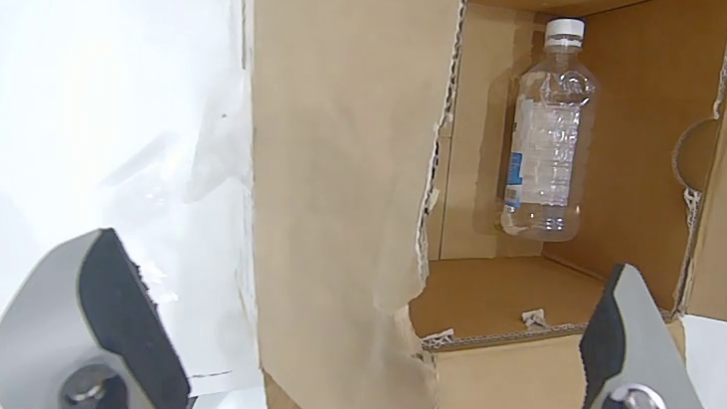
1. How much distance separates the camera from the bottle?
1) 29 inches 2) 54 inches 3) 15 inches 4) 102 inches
3) 15 inches
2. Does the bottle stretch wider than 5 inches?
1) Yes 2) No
2) No
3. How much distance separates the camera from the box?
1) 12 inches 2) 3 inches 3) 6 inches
3) 6 inches
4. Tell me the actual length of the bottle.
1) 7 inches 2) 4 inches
1) 7 inches
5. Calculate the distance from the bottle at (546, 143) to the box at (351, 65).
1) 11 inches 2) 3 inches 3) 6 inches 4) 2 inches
1) 11 inches
